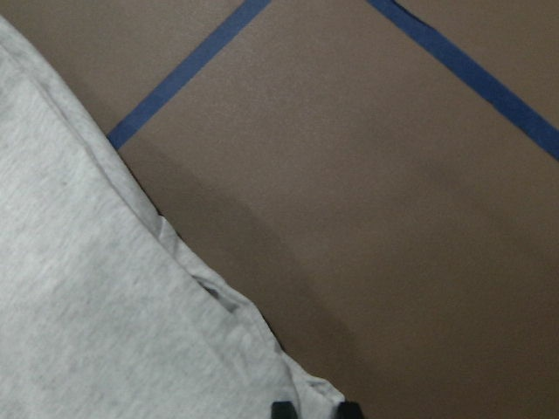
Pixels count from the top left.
What's the depth to pixel (182, 167)? (Unit: meters)
Approx. 0.192 metres.

Depth estimate for pixel (76, 119), please. (Unit: meters)
Approx. 0.198 metres.

how far away is pixel (130, 142) from the camera in this shot
(Unit: meters)
Approx. 0.198 metres.

What's the range from the camera to pixel (365, 60)? (Unit: meters)
Approx. 0.184 metres.

From the camera's point of view, is pixel (97, 223) more than 0.091 metres away? Reply YES or NO.
YES.

